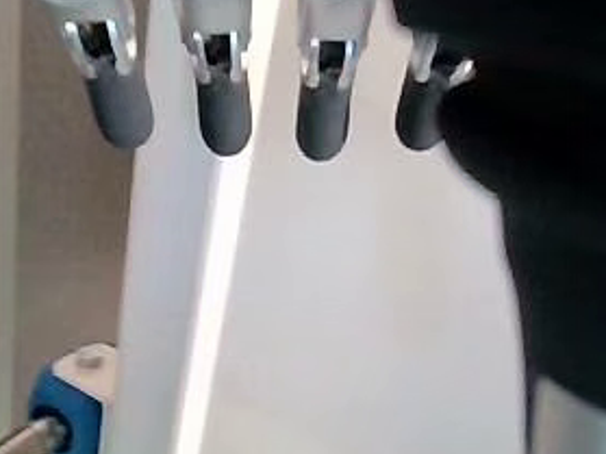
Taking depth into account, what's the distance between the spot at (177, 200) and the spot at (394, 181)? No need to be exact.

approx. 10 cm

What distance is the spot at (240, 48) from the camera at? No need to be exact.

approx. 17 cm

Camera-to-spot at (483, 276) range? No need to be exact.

approx. 17 cm

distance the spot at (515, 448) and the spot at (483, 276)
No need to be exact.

approx. 5 cm

